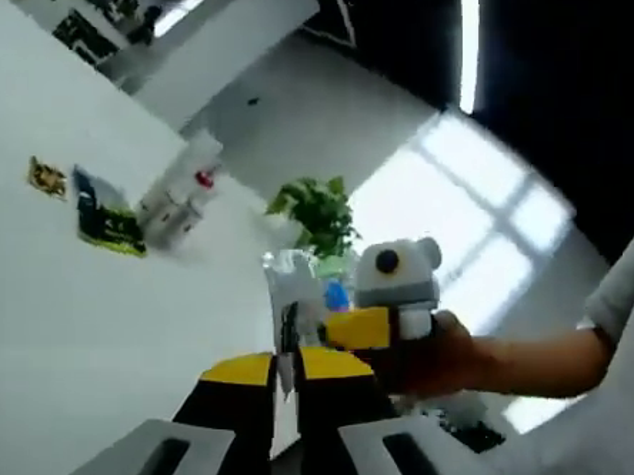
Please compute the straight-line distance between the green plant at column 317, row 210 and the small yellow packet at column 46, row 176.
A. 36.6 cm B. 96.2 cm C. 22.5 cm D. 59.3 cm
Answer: B.
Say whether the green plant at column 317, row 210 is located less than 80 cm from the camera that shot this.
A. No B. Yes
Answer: A.
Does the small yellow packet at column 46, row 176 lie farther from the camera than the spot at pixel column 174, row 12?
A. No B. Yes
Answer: A.
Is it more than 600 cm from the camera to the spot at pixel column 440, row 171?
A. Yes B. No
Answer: B.
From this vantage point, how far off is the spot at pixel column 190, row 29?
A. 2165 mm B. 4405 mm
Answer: A.
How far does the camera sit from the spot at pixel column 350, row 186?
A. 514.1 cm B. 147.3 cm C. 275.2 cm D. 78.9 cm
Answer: C.
